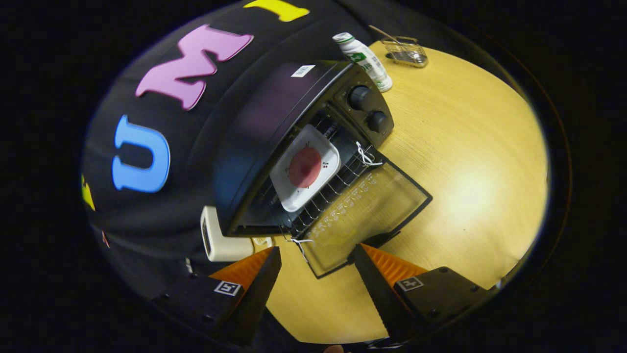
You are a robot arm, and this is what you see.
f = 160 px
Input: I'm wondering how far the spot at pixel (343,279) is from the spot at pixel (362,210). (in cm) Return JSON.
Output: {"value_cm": 17.8}
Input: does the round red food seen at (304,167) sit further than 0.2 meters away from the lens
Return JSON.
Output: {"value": true}
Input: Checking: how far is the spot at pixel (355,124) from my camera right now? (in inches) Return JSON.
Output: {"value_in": 8.0}
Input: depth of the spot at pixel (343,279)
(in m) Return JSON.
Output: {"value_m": 0.280}
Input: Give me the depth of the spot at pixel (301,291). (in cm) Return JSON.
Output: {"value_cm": 33.7}
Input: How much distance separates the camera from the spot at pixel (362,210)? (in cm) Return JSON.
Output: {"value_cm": 29.6}
